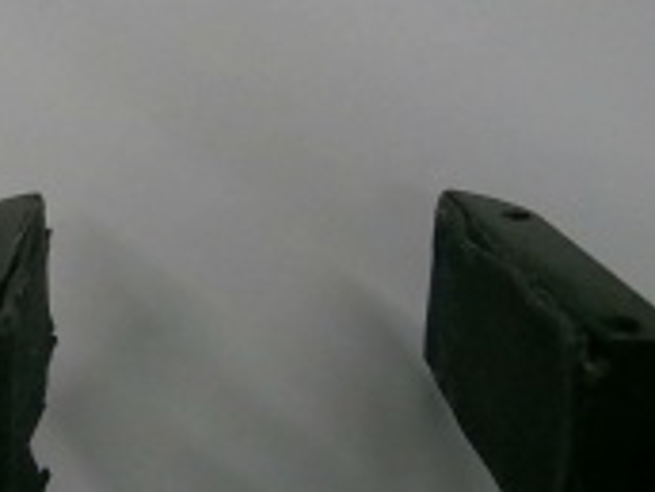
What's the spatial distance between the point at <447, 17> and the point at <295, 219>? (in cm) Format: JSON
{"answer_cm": 4.7}
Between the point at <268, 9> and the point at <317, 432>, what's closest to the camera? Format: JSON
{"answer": "point at <317, 432>"}
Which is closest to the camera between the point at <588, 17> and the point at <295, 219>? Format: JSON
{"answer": "point at <295, 219>"}
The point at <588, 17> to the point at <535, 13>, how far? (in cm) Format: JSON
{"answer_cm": 0.9}
